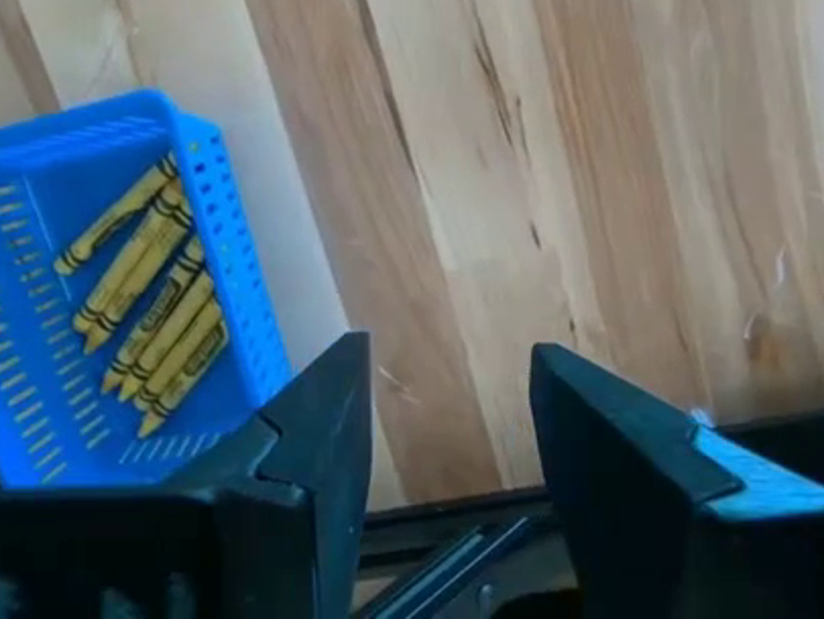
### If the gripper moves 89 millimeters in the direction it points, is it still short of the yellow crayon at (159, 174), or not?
yes

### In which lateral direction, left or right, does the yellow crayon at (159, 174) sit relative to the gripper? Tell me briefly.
Should be left.

